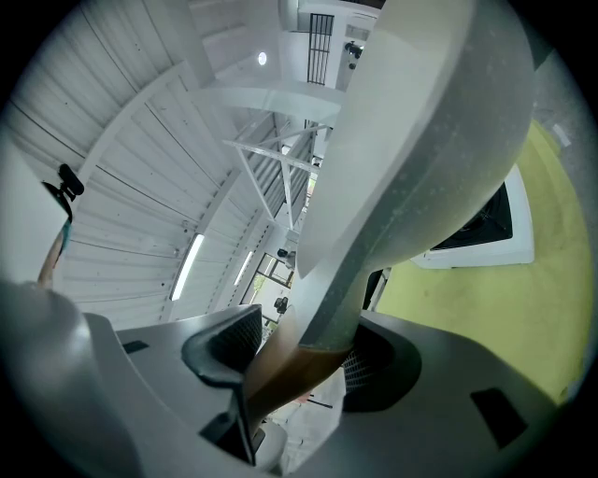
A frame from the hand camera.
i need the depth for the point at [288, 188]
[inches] 51.0 inches.
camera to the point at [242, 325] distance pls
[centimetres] 6.9 centimetres.
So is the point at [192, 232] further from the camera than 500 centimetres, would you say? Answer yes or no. No.
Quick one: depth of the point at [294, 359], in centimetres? 5.1 centimetres.
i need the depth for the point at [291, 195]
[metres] 1.609 metres.
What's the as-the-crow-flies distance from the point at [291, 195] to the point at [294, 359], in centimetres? 165.5 centimetres.
